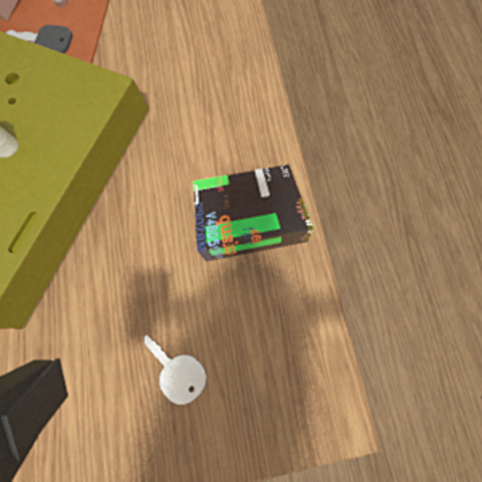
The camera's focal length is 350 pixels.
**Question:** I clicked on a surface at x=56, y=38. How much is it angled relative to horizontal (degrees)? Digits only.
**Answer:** 1

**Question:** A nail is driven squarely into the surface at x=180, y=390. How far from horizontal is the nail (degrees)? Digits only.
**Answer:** 90

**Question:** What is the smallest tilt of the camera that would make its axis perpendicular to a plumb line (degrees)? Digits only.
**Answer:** 74

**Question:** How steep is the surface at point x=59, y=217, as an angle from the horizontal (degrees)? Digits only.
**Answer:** 90

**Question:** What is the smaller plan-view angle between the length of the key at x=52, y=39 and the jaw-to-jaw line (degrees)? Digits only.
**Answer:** 8

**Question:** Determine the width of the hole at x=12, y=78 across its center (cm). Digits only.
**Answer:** 1.0

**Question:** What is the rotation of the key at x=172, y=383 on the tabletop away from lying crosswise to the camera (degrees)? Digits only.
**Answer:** 46

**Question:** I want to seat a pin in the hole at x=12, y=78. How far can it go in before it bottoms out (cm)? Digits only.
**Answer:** 0.6

